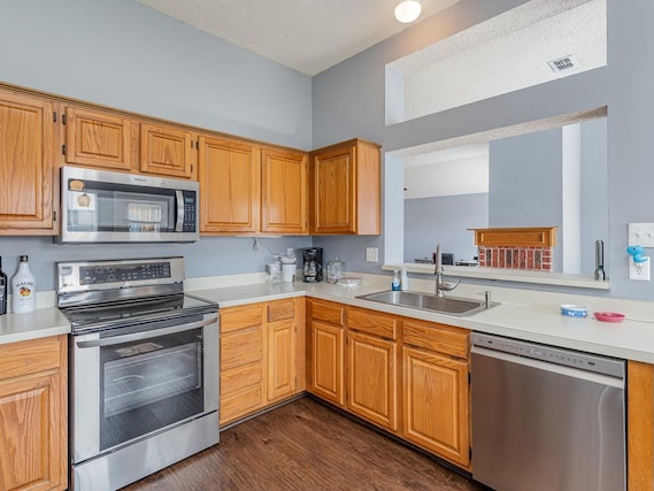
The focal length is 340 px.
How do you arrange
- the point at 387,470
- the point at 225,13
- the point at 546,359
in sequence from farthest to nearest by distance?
the point at 225,13, the point at 387,470, the point at 546,359

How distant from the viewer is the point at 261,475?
1952 millimetres

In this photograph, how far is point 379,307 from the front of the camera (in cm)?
226

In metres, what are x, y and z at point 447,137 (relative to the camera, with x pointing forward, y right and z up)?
(2.55, 0.90, 0.80)

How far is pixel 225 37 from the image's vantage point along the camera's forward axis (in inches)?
116

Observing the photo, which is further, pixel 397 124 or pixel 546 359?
pixel 397 124

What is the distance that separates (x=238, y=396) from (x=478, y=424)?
1.55 m

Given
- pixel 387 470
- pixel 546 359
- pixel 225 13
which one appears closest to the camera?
pixel 546 359

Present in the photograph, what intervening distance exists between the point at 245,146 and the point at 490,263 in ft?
13.5

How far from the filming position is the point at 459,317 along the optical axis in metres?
1.85

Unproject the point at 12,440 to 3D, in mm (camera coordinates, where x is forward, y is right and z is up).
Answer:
(1589, -1445, -897)

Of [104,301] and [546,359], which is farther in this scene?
[104,301]

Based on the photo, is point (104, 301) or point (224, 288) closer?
point (104, 301)

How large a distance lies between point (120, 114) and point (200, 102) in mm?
860

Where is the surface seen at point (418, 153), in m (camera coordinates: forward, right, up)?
(2.94, 0.79, 0.78)

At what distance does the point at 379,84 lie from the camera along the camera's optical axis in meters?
3.02

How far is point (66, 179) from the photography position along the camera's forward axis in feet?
6.30

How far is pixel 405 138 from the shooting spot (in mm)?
2835

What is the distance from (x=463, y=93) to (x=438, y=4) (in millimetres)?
1638

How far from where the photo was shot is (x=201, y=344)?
7.10 feet

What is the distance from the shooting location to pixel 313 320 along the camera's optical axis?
276 cm

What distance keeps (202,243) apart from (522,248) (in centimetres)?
427

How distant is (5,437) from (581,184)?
21.5 feet
